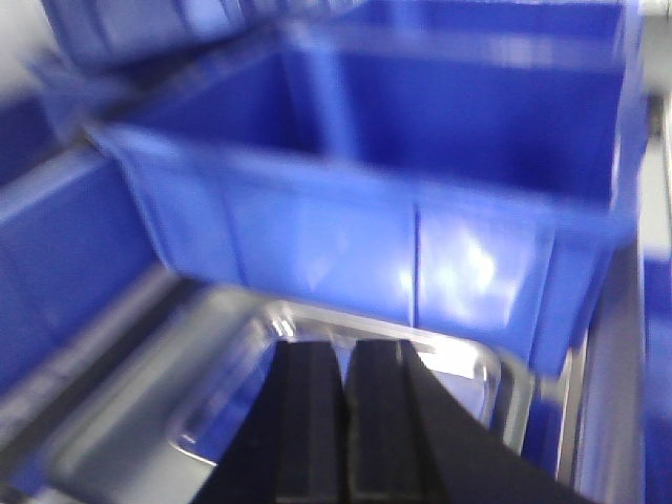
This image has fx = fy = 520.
the point at column 238, row 168 z-depth:
42.3 cm
d(the silver tray at column 210, row 410, the point at column 548, row 161):
47.3 cm
distance camera to the blue bin at column 369, row 231:
41.9 cm
the point at column 322, row 392 observed depth:
9.3 cm
the silver tray at column 210, row 410 depth estimate:
43.0 cm
camera range to the point at column 226, row 400:
43.7 cm
